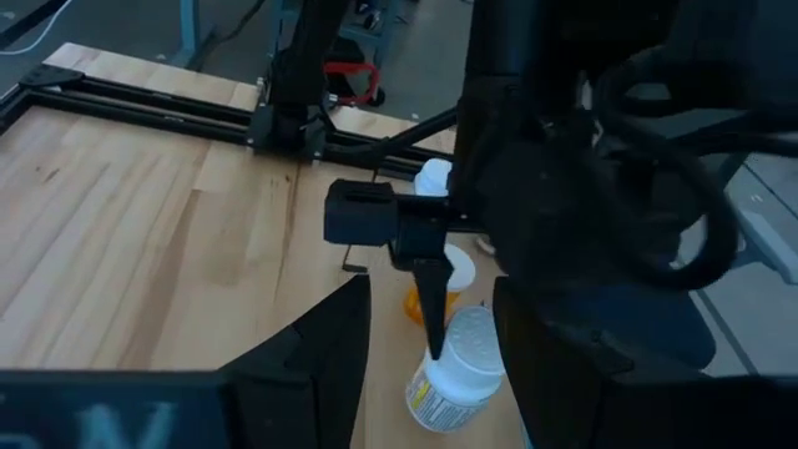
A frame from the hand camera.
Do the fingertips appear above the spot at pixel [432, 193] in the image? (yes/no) no
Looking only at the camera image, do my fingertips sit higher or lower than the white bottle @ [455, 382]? higher
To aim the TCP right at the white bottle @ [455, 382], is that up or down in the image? down
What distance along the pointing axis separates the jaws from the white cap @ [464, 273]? 194 mm
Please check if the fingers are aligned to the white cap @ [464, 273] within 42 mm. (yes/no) no
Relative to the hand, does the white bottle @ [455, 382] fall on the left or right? right
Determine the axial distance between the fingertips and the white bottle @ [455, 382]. 90 mm
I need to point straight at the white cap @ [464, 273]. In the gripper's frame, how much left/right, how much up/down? 39 mm to the right / 89 mm down
